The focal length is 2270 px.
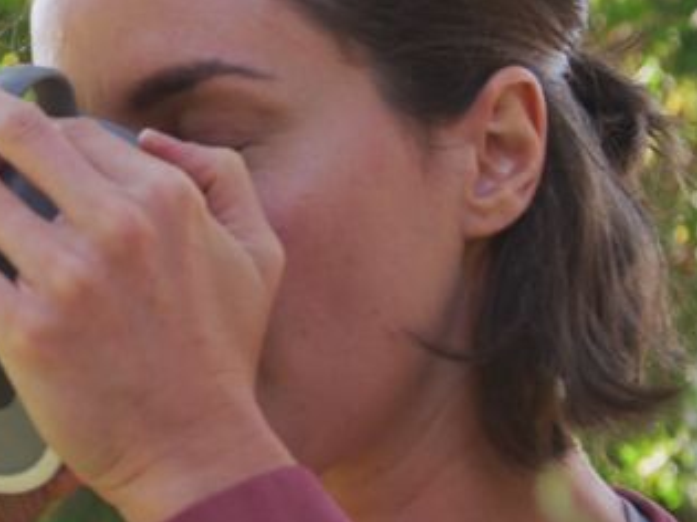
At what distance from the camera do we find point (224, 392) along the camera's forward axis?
103cm

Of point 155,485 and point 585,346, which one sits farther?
point 585,346

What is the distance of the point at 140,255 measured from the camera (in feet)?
3.40

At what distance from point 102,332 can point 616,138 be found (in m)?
0.74

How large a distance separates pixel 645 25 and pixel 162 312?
2.75m

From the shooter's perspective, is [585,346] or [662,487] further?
[662,487]

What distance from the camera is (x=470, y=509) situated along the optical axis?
4.88ft

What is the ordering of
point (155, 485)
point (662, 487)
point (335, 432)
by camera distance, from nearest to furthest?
1. point (155, 485)
2. point (335, 432)
3. point (662, 487)

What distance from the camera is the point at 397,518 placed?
4.84ft

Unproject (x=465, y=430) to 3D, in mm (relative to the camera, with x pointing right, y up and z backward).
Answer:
(74, -108, -1493)

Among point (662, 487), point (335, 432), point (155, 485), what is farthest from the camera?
point (662, 487)

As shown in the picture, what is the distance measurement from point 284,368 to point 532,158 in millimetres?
281

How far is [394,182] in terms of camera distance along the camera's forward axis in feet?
4.52

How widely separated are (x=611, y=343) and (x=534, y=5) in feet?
0.77

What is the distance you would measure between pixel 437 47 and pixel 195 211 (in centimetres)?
42

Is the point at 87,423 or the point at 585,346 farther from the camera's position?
the point at 585,346

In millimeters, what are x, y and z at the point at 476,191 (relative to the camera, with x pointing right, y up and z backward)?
(81, 45, -1472)

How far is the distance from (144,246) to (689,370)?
0.92m

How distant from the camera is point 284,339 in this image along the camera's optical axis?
1306 mm

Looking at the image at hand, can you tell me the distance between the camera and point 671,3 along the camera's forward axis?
385cm

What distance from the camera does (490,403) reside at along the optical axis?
58.6 inches

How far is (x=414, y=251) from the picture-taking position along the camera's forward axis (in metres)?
1.39

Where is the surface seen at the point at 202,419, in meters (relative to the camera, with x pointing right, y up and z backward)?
(-0.06, -0.07, -1.01)
